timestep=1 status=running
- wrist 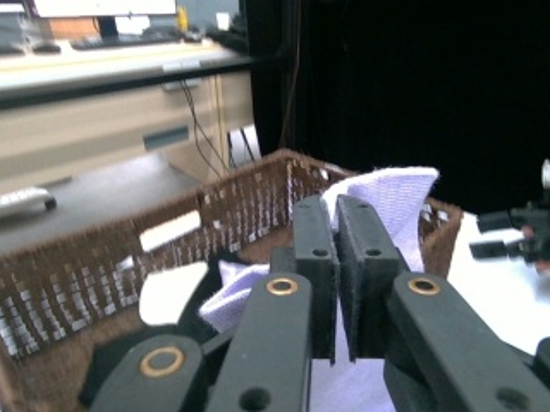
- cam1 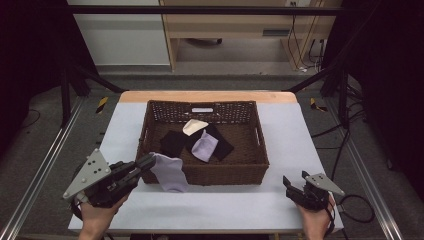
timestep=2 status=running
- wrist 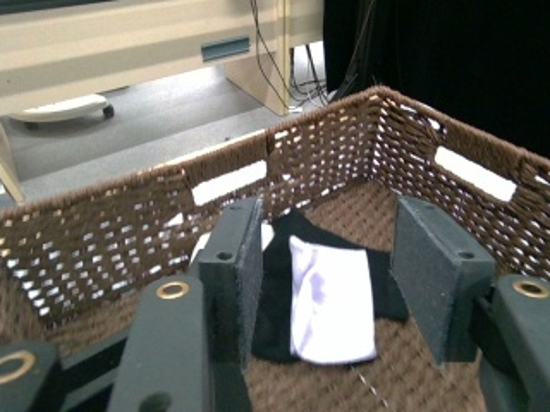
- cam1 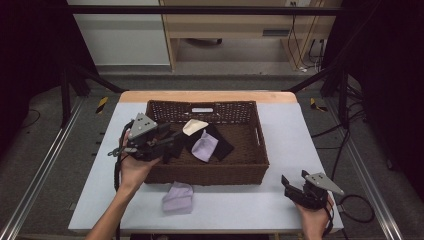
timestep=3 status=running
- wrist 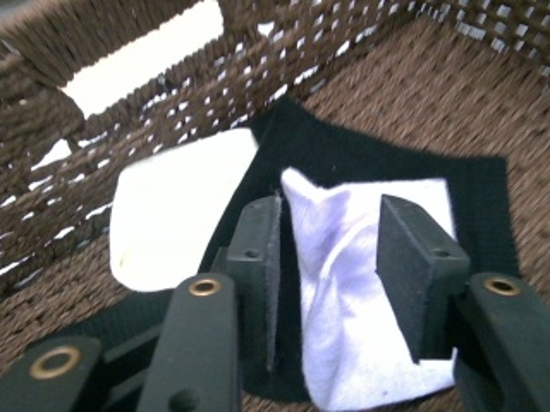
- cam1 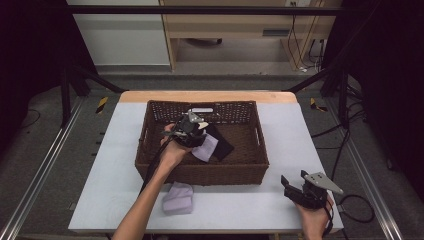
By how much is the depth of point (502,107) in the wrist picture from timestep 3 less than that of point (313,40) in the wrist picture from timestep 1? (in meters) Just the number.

1.37

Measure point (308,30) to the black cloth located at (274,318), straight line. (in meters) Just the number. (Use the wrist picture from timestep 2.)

1.62

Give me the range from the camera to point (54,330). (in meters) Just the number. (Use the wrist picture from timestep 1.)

0.39

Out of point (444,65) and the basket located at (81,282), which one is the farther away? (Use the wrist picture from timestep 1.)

point (444,65)

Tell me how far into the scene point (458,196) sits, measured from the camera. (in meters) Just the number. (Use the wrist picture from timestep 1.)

1.36

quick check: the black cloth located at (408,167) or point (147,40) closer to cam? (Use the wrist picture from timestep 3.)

point (147,40)

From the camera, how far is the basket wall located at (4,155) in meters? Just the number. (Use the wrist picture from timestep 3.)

0.16

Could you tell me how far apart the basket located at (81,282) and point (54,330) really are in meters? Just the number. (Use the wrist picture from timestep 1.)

0.06

